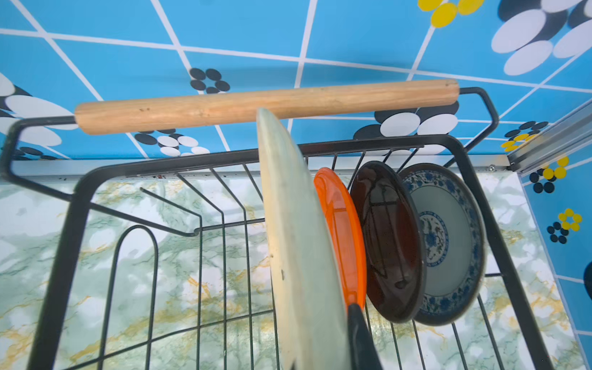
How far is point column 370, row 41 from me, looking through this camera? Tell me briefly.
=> Somewhere near 0.223 meters.
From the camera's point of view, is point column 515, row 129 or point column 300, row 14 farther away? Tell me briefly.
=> Probably point column 515, row 129.
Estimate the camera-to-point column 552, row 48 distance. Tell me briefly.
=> Somewhere near 0.218 meters.
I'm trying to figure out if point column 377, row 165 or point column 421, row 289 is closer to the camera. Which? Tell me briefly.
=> Point column 421, row 289 is closer.
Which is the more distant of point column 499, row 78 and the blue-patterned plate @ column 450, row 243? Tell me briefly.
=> Point column 499, row 78 is more distant.
